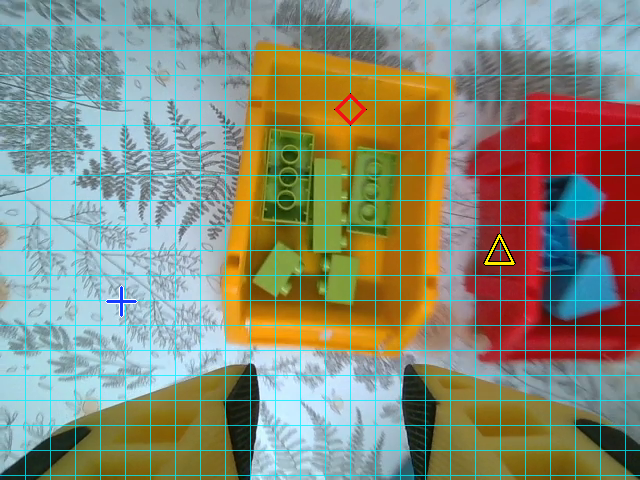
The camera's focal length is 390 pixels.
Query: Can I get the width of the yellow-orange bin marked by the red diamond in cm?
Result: Close to 11.8 centimeters.
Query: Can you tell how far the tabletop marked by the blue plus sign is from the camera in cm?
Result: Maybe 27.4 centimeters.
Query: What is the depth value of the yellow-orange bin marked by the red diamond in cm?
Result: Depth: 26.8 centimeters.
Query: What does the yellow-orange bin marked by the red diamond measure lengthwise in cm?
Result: About 18.0 centimeters.
